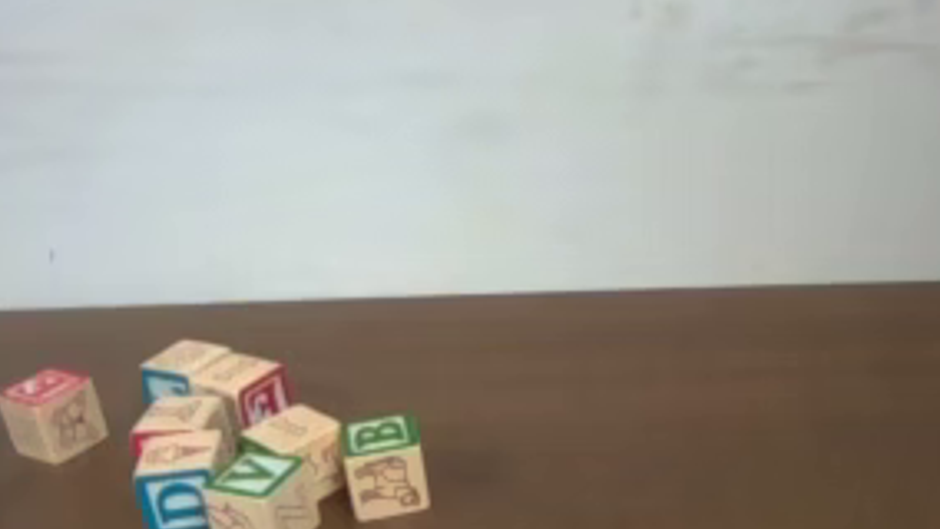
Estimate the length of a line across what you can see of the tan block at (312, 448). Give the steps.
Real size ≈ 3.7 cm
Edges: (272, 418), (343, 472)
Size in the image = sqrt((343 - 272)^2 + (472 - 418)^2) = 89 px
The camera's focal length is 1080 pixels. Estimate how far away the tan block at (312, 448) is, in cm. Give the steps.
Depth = focal length * real size / size in the image = 1080 * 3.7 / 89 = 44.9 cm
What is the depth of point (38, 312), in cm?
64.5
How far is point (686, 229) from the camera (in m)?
0.62
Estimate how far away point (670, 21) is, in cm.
55.9
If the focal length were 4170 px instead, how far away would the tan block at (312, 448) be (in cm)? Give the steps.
Depth = focal length * real size / size in the image = 4170 * 3.7 / 89 = 173.4 cm
